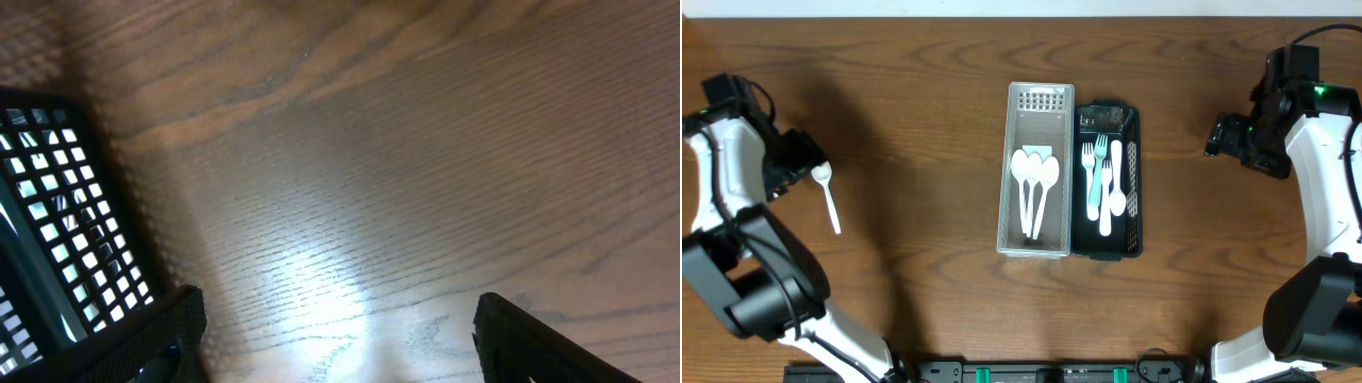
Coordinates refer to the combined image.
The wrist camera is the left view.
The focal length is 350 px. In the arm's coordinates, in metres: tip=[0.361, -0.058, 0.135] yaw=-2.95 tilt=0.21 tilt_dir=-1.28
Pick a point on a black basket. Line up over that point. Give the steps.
Black basket: pixel (58, 213)
Going straight down, the gripper lands at: (342, 193)
Error right in the image ≈ -0.156 m
Error up in the image ≈ 0.001 m
Image right, in the arm's axes = (cos(yaw), sin(yaw)) = (cos(-2.95), sin(-2.95)) = (-0.982, -0.190)
Image up, in the arm's axes = (-sin(yaw), cos(yaw)) = (0.190, -0.982)
Move = error right · image right + error up · image up = -0.156 · (-0.982, -0.190) + 0.001 · (0.190, -0.982) = (0.153, 0.029) m
New position = tip + move = (0.361, -0.058) + (0.153, 0.029) = (0.514, -0.029) m
Distance to move = √(0.153² + 0.029²) = 0.156 m
Lined up to begin with (within 0.02 m)? 0.156 ≥ 0.02, so no
